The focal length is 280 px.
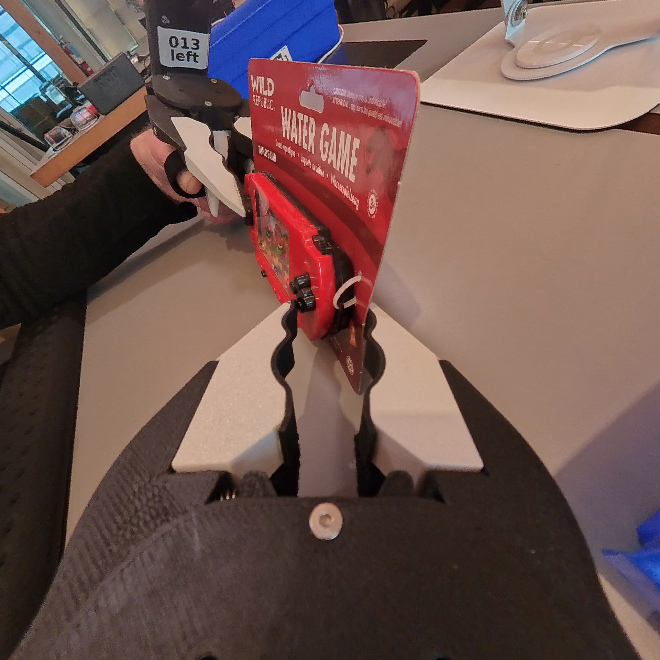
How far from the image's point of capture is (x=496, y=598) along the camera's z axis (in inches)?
1.62

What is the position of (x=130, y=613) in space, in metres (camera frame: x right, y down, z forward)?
(-0.028, 0.040, 0.039)

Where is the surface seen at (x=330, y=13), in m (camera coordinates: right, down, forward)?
(0.002, -0.577, 0.506)

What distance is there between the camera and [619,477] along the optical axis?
0.113 m

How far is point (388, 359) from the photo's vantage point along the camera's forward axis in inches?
3.69

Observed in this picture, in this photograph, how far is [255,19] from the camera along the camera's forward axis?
46.0 cm

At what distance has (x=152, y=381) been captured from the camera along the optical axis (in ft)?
0.852

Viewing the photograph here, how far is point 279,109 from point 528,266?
0.175m

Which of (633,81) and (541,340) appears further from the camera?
(633,81)

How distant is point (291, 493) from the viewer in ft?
0.527

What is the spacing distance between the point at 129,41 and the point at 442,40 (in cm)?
721.8

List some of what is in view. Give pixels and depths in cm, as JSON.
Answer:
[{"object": "white flat stand", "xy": [553, 50], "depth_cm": 24.8}, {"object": "toy", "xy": [296, 250], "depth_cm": 14.2}]

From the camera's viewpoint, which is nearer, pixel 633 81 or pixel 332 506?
pixel 332 506

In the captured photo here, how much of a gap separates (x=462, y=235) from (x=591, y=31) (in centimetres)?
23.3

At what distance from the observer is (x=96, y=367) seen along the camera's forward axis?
30.9 cm

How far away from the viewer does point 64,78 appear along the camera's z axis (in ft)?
12.653

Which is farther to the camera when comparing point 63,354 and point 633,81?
point 63,354

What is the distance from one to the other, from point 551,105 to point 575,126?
0.039 meters
